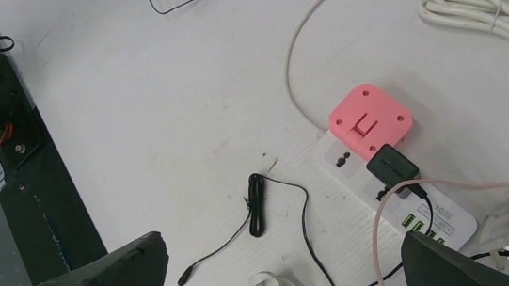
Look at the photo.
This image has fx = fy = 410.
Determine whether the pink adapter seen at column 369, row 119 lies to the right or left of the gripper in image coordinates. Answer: right
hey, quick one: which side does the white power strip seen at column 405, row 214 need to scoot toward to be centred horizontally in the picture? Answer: left
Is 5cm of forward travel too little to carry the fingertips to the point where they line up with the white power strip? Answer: yes
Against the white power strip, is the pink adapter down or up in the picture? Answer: up
